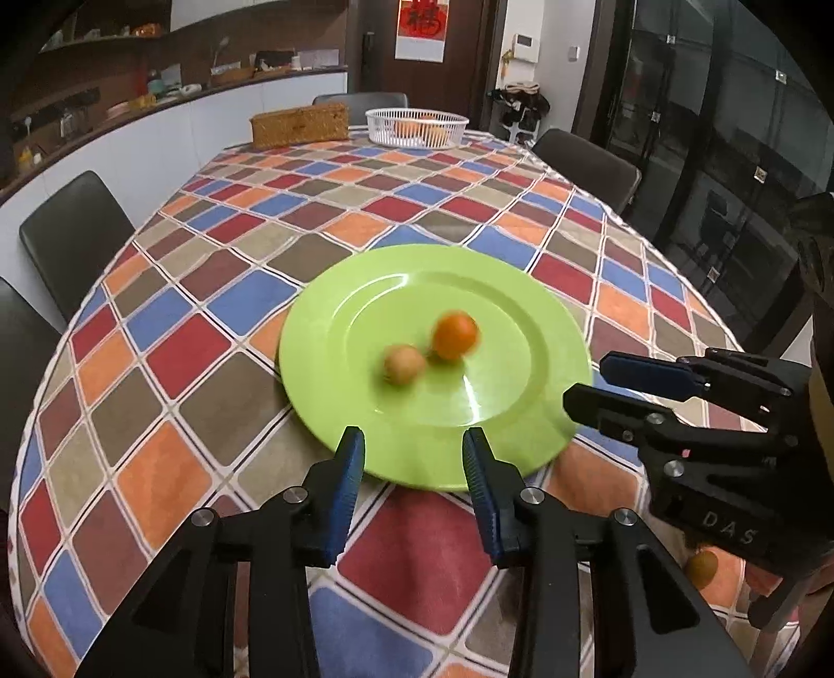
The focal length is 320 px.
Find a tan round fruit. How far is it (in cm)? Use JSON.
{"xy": [404, 363], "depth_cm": 19.0}
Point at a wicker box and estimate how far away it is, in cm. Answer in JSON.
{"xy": [308, 123], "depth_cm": 62.4}
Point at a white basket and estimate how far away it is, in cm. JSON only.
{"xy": [401, 128], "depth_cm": 62.0}
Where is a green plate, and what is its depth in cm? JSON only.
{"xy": [383, 298], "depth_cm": 25.7}
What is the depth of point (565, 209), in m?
0.467
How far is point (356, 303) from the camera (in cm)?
24.5
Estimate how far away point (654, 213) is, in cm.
113.2
